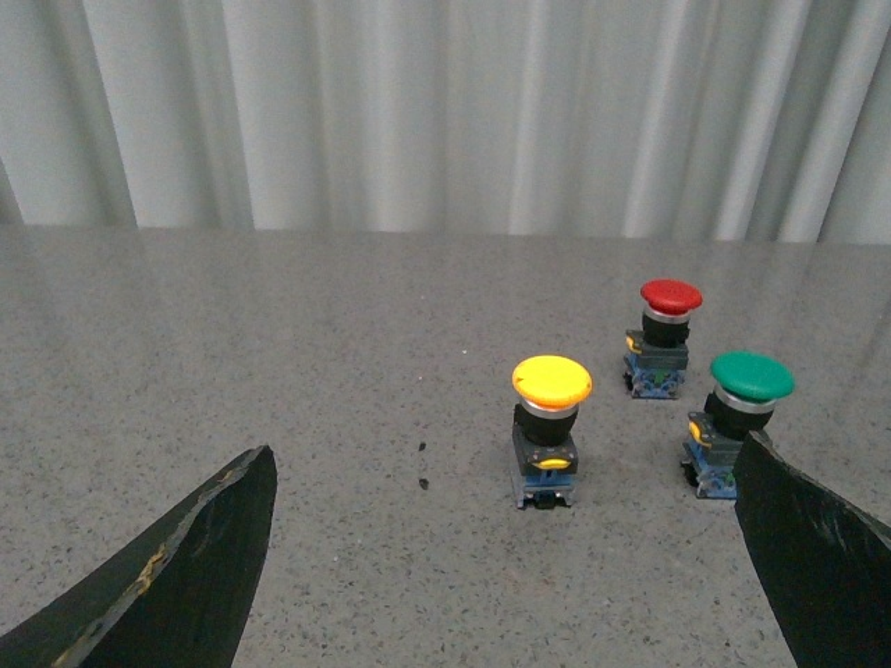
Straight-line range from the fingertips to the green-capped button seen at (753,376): 22cm.
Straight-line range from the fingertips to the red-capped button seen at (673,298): 29cm.
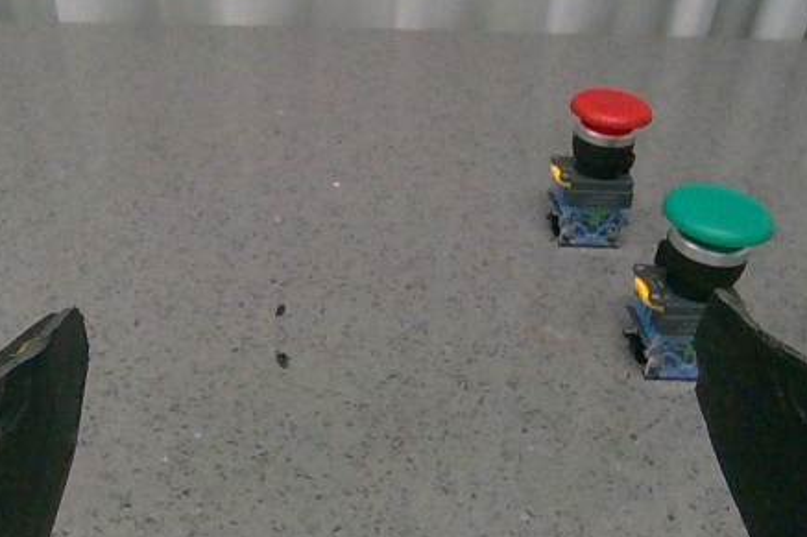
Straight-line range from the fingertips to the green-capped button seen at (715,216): 22cm.
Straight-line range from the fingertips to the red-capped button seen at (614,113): 29cm.
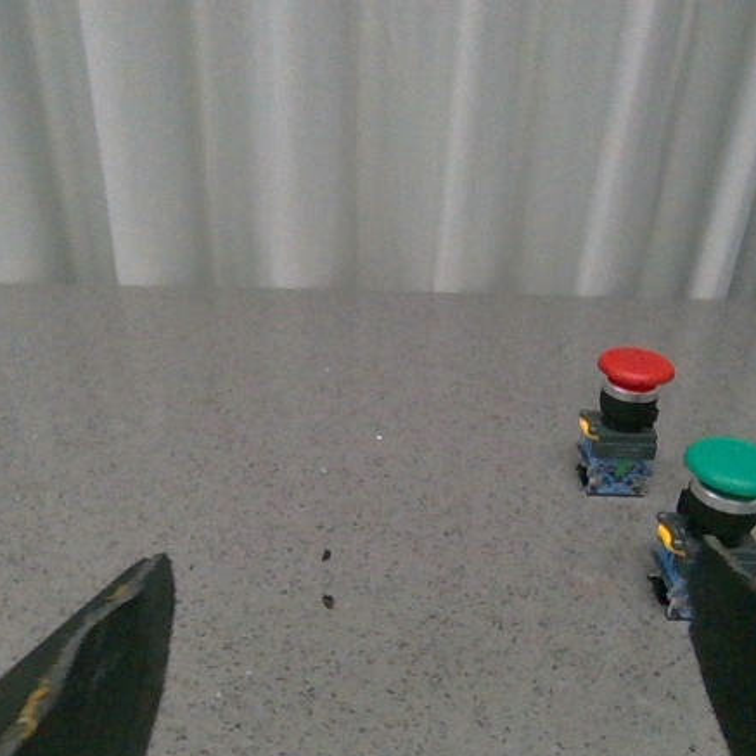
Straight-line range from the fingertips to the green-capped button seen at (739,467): 22cm.
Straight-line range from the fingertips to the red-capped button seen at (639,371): 29cm.
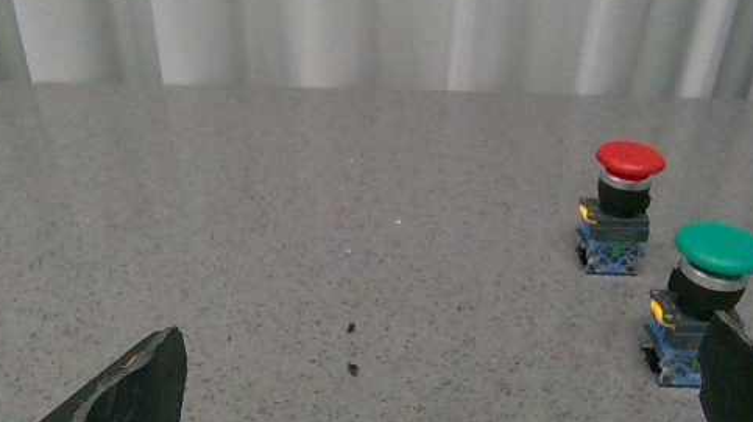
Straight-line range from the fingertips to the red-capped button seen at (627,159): 29cm.
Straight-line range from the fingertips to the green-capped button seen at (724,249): 22cm.
